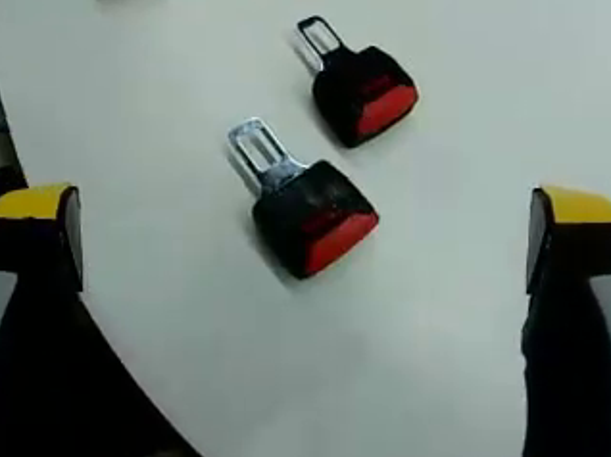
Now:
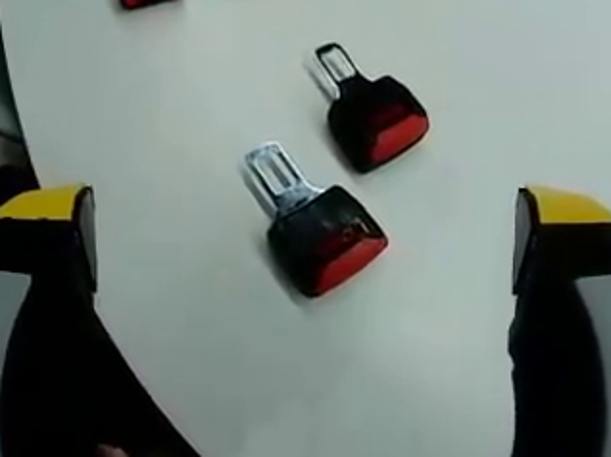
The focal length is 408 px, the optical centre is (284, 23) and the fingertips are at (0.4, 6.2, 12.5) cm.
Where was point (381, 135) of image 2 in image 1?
[368, 107]
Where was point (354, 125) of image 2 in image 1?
[340, 98]
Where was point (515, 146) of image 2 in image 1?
[506, 118]
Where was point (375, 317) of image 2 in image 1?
[369, 298]
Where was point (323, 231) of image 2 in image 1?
[310, 208]
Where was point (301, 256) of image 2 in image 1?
[289, 235]
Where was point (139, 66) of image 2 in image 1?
[120, 48]
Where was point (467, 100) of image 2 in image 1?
[456, 70]
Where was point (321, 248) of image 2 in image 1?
[309, 226]
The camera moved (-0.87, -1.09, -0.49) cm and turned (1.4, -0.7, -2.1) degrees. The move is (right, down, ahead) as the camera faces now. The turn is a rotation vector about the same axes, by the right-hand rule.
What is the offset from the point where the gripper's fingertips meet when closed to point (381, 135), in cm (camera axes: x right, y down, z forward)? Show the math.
Match in image 1: (368, 107)
Lens distortion: too large to triangulate
Depth ≈ 22.6 cm
Right of the camera ≈ 5.6 cm
Down from the camera ≈ 6.5 cm
Offset = (right, down, depth) - fingertips = (5.6, 6.5, 22.6) - (0.4, 6.2, 12.5) = (5.2, 0.3, 10.1) cm
Between the fingers? no
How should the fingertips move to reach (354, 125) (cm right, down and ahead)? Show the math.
Match in image 1: (340, 98)
Lens distortion: too large to triangulate
Depth ≈ 23.1 cm
Right of the camera ≈ 4.1 cm
Down from the camera ≈ 6.0 cm
Offset = (right, down, depth) - fingertips = (4.1, 6.0, 23.1) - (0.4, 6.2, 12.5) = (3.7, -0.2, 10.6) cm
Between the fingers? no
